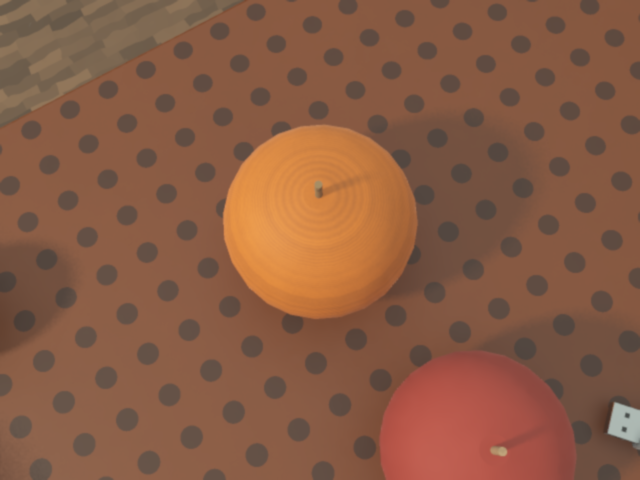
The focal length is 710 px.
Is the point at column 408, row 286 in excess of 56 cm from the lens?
No.
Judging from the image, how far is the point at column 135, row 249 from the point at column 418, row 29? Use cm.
15.5 cm.
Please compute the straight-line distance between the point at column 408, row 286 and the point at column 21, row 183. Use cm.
16.6 cm.
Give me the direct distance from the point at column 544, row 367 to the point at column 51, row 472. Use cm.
19.3 cm.
